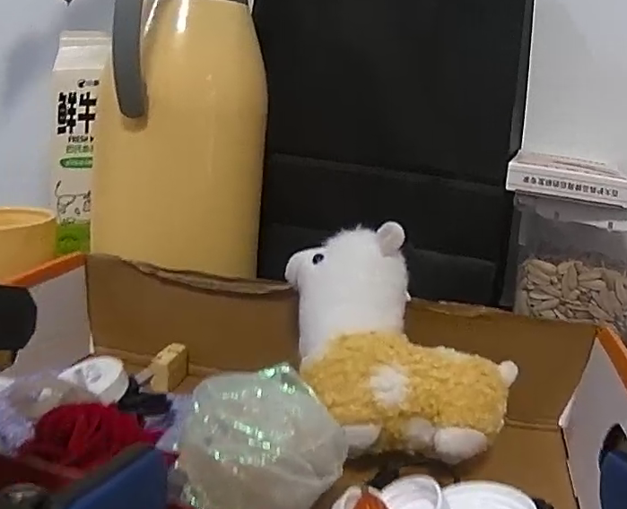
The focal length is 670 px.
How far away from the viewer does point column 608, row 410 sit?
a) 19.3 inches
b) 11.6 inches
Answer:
b)
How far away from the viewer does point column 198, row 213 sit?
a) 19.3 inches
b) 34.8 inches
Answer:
a)
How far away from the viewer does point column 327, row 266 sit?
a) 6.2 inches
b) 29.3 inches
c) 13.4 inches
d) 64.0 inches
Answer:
c)
